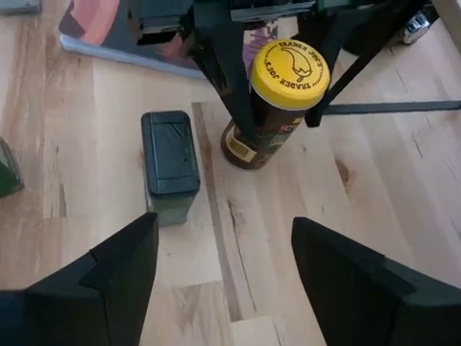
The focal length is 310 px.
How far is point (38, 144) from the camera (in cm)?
26.6
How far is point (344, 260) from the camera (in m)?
0.075
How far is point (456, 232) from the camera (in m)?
0.295
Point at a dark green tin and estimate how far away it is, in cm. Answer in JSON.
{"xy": [170, 163], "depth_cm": 18.7}
